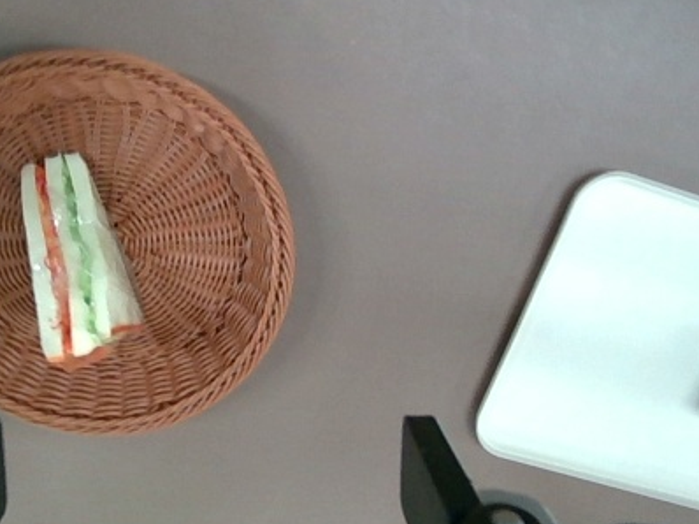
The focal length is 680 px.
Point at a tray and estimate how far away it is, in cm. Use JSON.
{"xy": [638, 352], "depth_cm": 58.5}
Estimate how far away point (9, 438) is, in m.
0.582
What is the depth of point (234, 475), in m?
0.602
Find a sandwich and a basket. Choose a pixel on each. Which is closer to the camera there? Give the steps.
Sandwich: pixel (78, 262), depth ≈ 45.2 cm
Basket: pixel (218, 352), depth ≈ 53.3 cm
Depths: 45.2 < 53.3
Closer to the camera: sandwich
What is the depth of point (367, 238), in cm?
54.7
